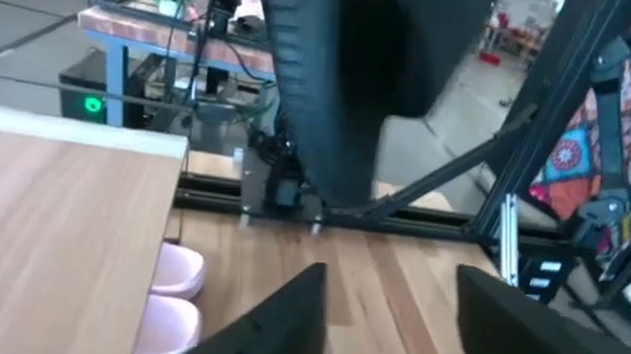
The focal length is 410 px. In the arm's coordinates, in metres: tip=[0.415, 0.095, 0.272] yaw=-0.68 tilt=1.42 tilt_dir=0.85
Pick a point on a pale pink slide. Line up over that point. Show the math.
Pale pink slide: at (177, 284)
Where the gripper would land: below the image
Offset right in the image ~ -0.143 m
Offset up in the image ~ 0.246 m
Image right, in the arm's axes = (cos(yaw), sin(yaw)) = (cos(-0.68), sin(-0.68)) = (0.778, -0.629)
Image up, in the arm's axes = (-sin(yaw), cos(yaw)) = (0.629, 0.778)
Move = offset right * image right + offset up * image up = -0.143 * (0.778, -0.629) + 0.246 * (0.629, 0.778) = (0.043, 0.281) m
Goal = tip + move = (0.415, 0.095) + (0.043, 0.281) = (0.458, 0.376) m
Distance to move = sqrt(0.043**2 + 0.281**2) = 0.284 m
Lined up already (within 0.02 m)? 0.284 >= 0.02, so no
